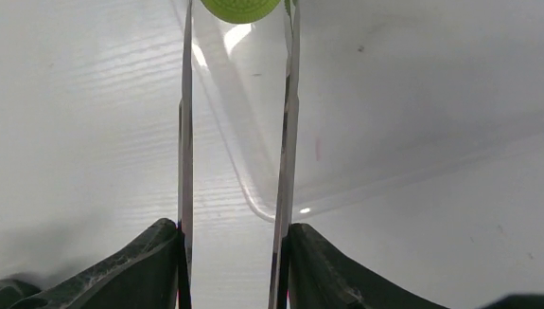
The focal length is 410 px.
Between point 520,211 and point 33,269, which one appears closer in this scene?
point 520,211

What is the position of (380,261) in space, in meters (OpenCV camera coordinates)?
(0.080, 0.079, 0.304)

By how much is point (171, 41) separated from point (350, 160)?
0.491ft

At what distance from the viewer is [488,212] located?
28.8 centimetres

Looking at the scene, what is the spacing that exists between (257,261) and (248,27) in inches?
6.75

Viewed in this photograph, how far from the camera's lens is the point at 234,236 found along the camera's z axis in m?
0.311

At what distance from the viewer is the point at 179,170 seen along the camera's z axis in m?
0.299

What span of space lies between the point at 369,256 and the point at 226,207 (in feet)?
0.367

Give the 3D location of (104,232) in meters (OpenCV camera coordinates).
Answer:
(-0.137, 0.064, 0.321)

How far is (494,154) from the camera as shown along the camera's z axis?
28.0 centimetres

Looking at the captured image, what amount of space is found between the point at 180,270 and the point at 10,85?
0.258 meters

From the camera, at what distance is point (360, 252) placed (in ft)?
0.997

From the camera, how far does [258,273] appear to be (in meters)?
0.316

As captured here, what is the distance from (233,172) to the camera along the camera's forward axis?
300 mm

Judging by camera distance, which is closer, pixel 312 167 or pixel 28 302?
pixel 28 302

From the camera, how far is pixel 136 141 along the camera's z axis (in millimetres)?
302

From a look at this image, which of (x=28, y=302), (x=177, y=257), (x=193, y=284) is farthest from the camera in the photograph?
(x=193, y=284)

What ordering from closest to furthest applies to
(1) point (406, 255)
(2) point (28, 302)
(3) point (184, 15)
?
1. (2) point (28, 302)
2. (3) point (184, 15)
3. (1) point (406, 255)

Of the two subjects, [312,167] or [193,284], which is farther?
[193,284]

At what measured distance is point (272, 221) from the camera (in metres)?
0.305

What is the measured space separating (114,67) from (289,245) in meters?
0.219

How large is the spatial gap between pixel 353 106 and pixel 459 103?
0.067 m

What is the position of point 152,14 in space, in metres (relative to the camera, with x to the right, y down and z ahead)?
(-0.083, -0.096, 0.281)
